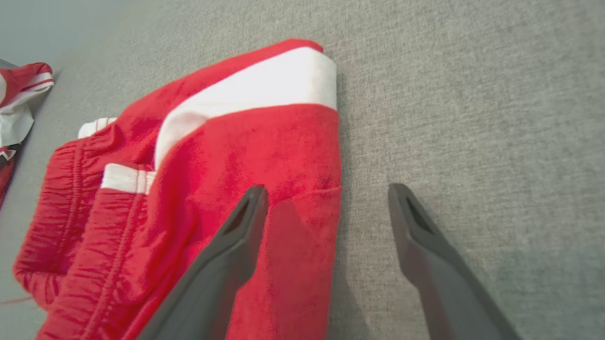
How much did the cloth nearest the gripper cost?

The photo can't show what the cloth cost, so I can't tell.

Of the two, the surface at (187, 81) and the surface at (501, 283), which is closest to the camera?

surface at (501, 283)

Can you tell me which is farther away, the surface at (112, 43) or the point located at (218, 164)?

surface at (112, 43)

Where along the depth axis is the surface at (38, 94), counting from the camera (inches)?

13.6

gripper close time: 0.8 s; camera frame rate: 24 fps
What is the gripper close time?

The gripper close time is 0.8 s.

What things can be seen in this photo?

In view are a folded red and white cloth, part of another red and white cloth at the left edge, a grey surface, and two dark gripper fingers.

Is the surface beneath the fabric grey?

Yes, the surface is grey.

